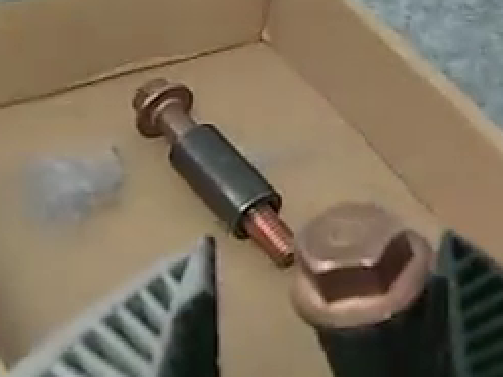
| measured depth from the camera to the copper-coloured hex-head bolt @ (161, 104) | 267 millimeters |
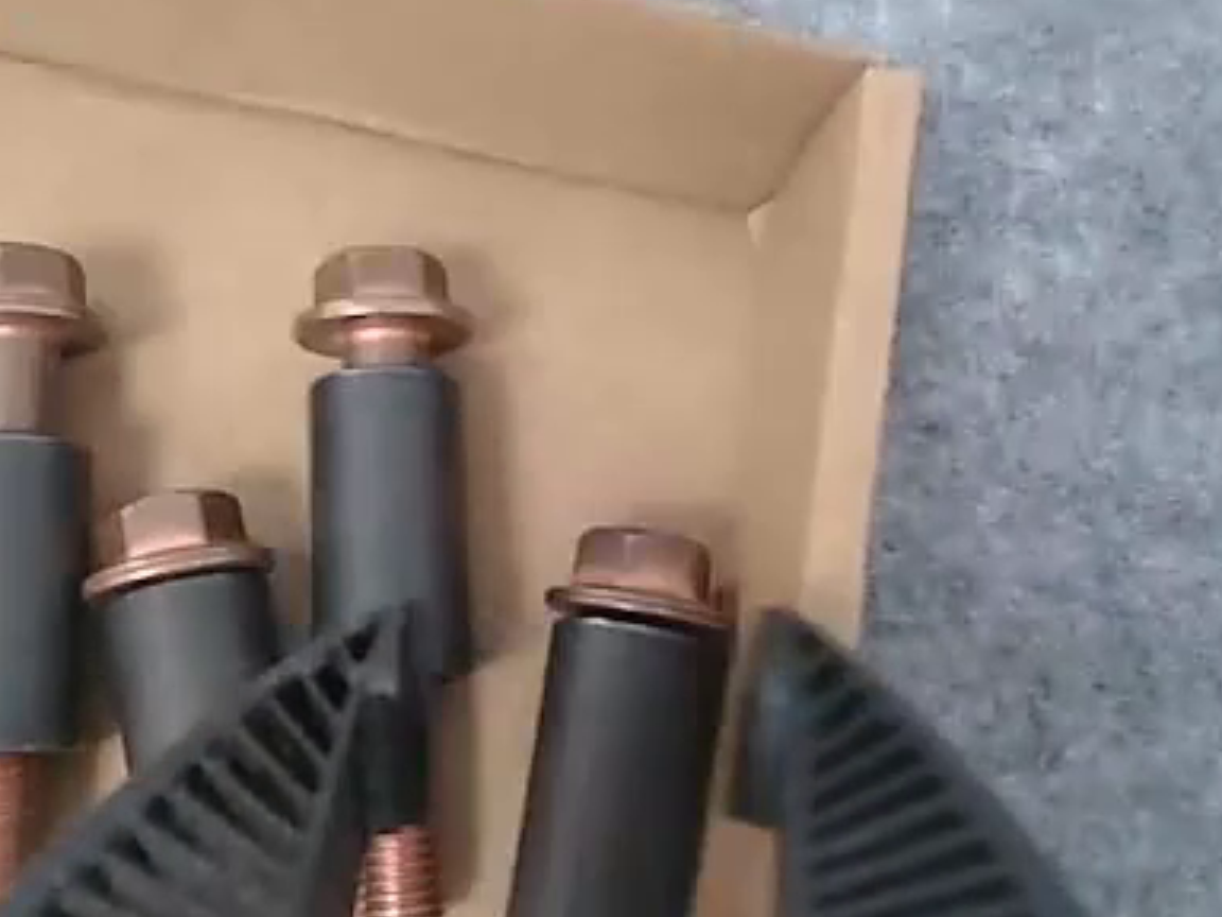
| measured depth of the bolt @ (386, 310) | 187 millimeters |
